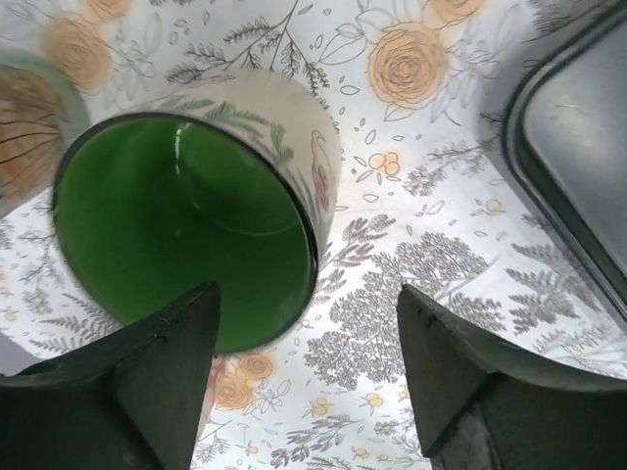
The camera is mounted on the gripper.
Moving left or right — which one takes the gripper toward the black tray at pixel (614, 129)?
right
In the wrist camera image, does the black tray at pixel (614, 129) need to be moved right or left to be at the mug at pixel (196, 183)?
left
